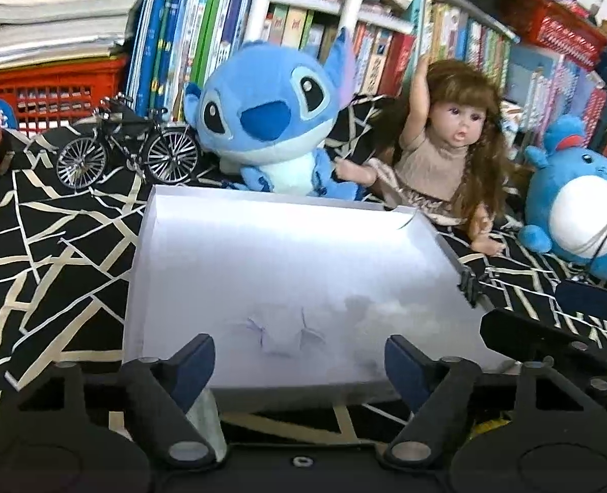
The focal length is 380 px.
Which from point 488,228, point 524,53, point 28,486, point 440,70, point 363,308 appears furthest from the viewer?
point 524,53

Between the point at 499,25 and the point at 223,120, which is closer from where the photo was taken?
the point at 223,120

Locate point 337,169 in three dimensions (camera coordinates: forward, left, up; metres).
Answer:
(0.468, -0.043, 0.096)

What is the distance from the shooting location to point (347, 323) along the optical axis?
0.982 feet

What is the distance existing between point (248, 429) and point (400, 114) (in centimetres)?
40.5

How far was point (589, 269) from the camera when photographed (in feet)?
1.602

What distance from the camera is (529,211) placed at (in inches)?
21.04

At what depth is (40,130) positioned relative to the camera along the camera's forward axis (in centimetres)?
36.4

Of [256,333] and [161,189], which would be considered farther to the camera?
[161,189]

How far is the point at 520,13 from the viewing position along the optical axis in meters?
0.537

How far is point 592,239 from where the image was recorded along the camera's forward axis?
1.490 ft

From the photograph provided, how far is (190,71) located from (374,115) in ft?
0.808

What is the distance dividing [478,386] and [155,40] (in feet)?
1.477

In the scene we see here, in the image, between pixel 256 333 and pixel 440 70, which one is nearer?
pixel 256 333

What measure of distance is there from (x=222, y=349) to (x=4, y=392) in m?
0.156

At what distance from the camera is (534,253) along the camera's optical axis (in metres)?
0.512

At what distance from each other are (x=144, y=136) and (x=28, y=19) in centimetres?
21.0

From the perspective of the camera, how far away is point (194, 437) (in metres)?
0.063

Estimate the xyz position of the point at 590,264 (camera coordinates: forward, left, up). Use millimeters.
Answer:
(474, -452, -27)

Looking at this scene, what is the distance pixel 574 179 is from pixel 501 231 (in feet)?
0.485

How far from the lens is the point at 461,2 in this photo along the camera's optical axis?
1.516 feet

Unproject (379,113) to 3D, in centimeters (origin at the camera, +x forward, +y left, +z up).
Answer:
(48.1, -10.1, 17.8)

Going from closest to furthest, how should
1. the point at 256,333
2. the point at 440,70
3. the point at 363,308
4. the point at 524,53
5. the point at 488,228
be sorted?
1. the point at 256,333
2. the point at 363,308
3. the point at 440,70
4. the point at 488,228
5. the point at 524,53
